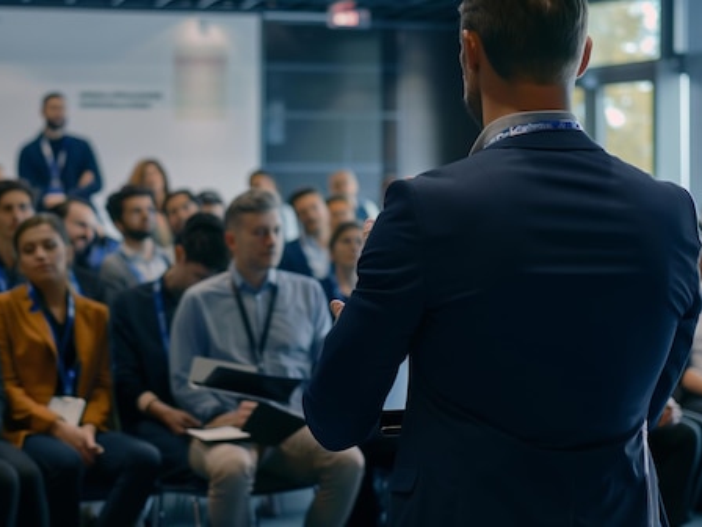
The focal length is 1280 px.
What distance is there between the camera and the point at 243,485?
4.41 metres

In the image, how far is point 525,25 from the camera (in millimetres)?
1506

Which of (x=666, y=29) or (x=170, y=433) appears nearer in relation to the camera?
(x=170, y=433)

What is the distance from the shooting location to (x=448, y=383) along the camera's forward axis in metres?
1.52

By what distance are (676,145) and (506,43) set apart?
12509mm

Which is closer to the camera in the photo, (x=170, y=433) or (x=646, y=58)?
(x=170, y=433)

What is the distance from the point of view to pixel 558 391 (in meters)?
1.50

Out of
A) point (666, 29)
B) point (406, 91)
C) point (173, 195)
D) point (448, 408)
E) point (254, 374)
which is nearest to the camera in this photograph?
point (448, 408)

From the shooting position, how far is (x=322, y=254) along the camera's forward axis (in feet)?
25.9

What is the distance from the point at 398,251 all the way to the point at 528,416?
246 mm

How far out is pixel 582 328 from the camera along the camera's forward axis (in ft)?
4.96

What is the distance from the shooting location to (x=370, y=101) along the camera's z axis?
1708 cm

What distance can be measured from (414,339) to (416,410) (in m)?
0.09

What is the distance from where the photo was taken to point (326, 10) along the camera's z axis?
16.5 metres

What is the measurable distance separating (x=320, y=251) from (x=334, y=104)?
30.0 ft

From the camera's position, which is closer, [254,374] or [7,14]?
[254,374]

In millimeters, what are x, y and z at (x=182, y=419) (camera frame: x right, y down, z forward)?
(-629, 582, 4762)

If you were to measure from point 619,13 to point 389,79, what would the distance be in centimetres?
378

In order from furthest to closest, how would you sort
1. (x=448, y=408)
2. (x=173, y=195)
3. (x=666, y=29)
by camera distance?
(x=666, y=29)
(x=173, y=195)
(x=448, y=408)

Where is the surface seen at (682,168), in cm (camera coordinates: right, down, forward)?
(347, -99, 1350)

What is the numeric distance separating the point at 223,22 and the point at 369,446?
11.3 metres

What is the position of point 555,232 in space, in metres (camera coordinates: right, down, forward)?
(0.24, -0.04, 1.52)

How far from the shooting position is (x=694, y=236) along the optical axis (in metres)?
1.64
